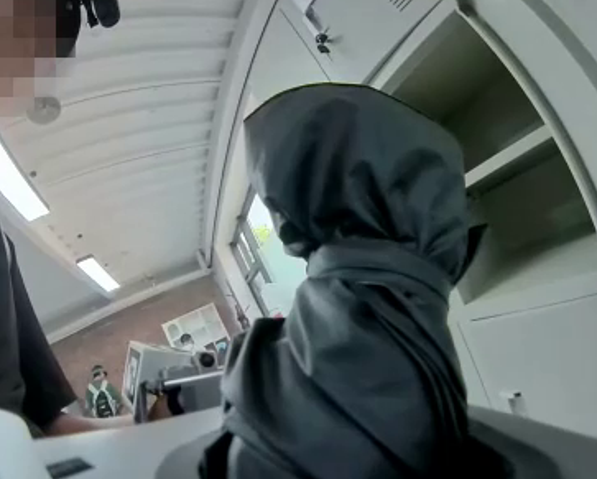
Prompt: How far is the surface at (333, 234) from me, looking through this camera (centimetres)?
Response: 9.8

Prompt: Is the surface at (586, 410) or is the umbrella located at (352, 303) the farther one from the camera?
Response: surface at (586, 410)

Prompt: How far off is the surface at (485, 109) from the umbrella located at (352, 303) (centimetres)?
Response: 79.7

Prompt: Depth check: which is nearer the camera, the surface at (589, 313) or the surface at (333, 259)?
Response: surface at (333, 259)

Prompt: what is distance of the surface at (316, 120) to the camera
Answer in centimetres.
Response: 10.1

Prompt: Find the depth of the surface at (485, 109). Answer in centimetres.
Response: 55.2

Prompt: Depth of the surface at (365, 300) from the viewer (centimetres)?
Response: 8.0

